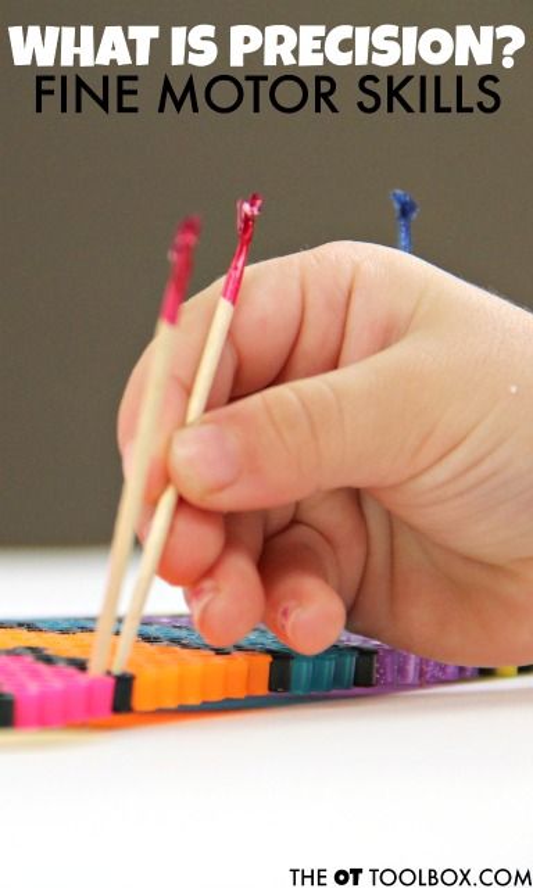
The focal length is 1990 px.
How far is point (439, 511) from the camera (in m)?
0.279
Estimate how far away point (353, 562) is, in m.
0.303
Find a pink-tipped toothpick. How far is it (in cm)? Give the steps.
Pixel: (192, 415)
Edges: (117, 669), (254, 194)
Size in pixels = √((254 − 117)² + (669 − 194)²) = 494 px
Real size ≈ 6.3 cm
Depth = focal length × real size / size in pixels = 1990 × 6.3 / 494 = 25.4 cm
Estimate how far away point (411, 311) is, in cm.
27.6
